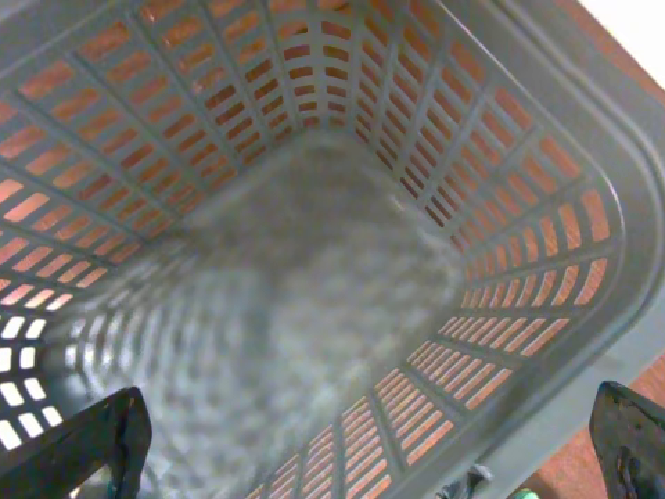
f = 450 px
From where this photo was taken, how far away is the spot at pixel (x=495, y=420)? Roughly 16.8 cm from the viewpoint.
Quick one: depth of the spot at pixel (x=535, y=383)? 17.0 cm from the camera.
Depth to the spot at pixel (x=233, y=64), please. Estimated at 31.7 cm.
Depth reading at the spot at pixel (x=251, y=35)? Roughly 30.5 cm.
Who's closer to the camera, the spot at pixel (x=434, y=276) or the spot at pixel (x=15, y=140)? The nearer one is the spot at pixel (x=15, y=140).
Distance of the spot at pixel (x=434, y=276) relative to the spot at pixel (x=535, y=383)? Just about 24.9 cm.
